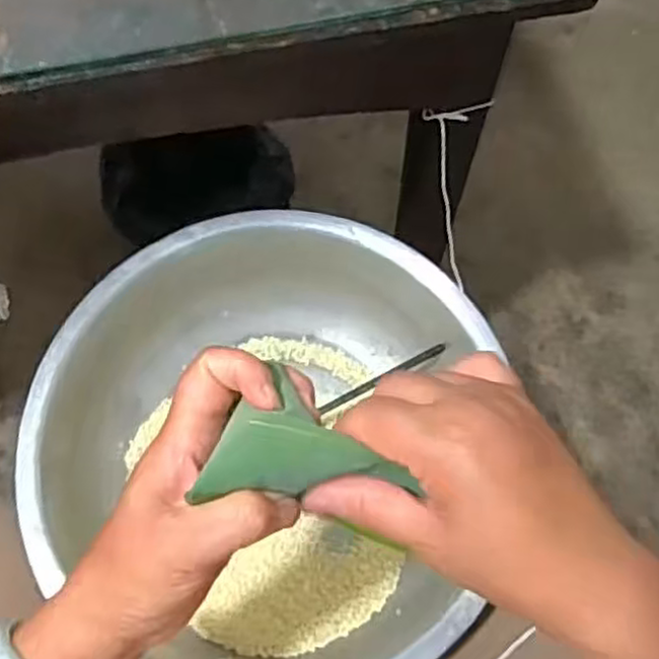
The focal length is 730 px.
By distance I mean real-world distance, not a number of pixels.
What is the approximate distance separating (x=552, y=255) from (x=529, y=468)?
3.396 feet

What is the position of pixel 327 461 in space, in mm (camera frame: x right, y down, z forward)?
(-1, 58, 336)

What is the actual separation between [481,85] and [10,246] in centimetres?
84.3

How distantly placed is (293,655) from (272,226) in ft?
1.063

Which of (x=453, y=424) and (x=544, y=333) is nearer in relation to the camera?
(x=453, y=424)

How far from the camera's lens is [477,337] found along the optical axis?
578 mm

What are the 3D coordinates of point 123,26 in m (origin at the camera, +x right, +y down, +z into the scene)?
(-0.126, -0.185, 0.428)

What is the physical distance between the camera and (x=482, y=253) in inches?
51.76

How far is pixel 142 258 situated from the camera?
589 mm

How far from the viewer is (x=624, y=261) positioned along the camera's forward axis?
4.073 ft

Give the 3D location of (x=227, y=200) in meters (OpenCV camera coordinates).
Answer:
(-0.144, -0.185, 1.020)

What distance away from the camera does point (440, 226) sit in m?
0.663

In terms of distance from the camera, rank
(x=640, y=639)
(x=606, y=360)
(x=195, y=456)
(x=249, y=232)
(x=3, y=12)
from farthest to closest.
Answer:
1. (x=606, y=360)
2. (x=249, y=232)
3. (x=3, y=12)
4. (x=195, y=456)
5. (x=640, y=639)

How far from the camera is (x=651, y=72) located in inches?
60.02

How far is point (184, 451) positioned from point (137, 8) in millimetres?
278

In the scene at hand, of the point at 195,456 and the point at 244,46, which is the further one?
the point at 244,46

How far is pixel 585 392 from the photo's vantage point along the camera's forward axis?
121.6cm

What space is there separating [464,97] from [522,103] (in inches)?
31.86

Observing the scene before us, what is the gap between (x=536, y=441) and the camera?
1.020 ft

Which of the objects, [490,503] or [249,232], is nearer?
[490,503]

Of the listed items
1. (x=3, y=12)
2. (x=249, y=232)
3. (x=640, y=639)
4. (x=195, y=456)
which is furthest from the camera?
(x=249, y=232)

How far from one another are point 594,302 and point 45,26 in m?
1.034

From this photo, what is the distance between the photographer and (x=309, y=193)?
53.65 inches
